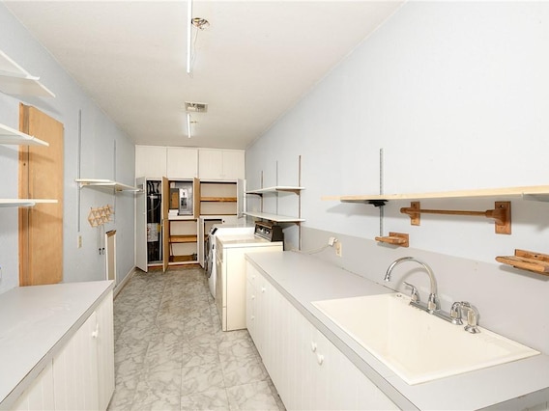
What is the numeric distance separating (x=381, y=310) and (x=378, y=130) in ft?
3.61

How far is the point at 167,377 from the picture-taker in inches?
85.3

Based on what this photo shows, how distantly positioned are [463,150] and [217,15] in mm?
1562

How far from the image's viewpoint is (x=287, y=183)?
3.43 meters

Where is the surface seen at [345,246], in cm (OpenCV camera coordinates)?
(56, 32, 215)

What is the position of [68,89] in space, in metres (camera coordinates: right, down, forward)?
(-1.82, -1.03, 2.38)

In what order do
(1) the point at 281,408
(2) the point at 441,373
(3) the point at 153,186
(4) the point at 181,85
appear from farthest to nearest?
1. (3) the point at 153,186
2. (4) the point at 181,85
3. (1) the point at 281,408
4. (2) the point at 441,373

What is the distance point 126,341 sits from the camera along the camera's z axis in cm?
269

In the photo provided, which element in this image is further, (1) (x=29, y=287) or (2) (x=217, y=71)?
(2) (x=217, y=71)

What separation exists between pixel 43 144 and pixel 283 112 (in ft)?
8.53

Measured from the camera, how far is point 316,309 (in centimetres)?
138

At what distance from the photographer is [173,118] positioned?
3.72m

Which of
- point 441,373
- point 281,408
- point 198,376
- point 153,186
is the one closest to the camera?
point 441,373

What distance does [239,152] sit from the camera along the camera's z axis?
5923 mm

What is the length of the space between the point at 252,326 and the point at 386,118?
212cm

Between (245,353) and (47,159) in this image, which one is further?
(245,353)

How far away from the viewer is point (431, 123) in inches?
55.4

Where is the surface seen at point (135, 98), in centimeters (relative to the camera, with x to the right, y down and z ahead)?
(-154, -119, 302)

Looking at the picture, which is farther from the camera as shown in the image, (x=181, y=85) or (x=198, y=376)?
(x=181, y=85)

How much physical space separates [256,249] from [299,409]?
1.62 m

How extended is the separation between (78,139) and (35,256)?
1303 millimetres

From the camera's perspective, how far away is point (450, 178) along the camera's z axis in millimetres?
1306

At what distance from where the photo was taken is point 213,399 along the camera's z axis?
6.35ft
